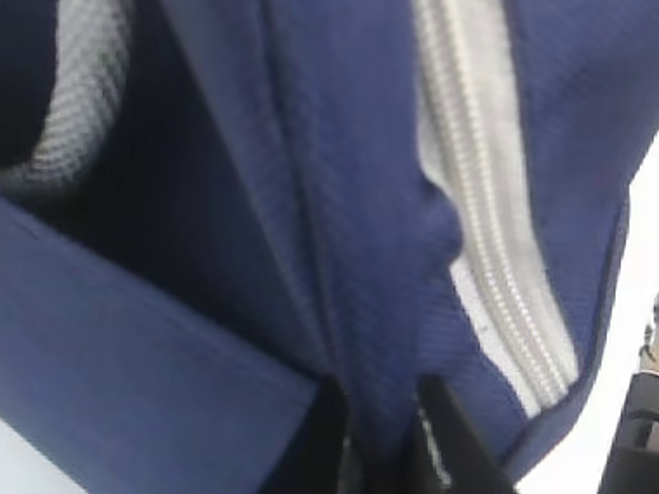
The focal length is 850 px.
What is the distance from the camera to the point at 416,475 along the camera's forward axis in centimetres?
9.3

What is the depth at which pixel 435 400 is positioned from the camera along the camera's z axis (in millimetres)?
109

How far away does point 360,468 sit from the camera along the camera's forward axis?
3.79 inches

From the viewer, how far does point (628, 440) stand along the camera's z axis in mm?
883

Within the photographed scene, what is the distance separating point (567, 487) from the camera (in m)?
0.29

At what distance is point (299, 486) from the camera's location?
0.09m

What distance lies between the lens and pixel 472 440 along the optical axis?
0.319ft

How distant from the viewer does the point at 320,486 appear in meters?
0.09
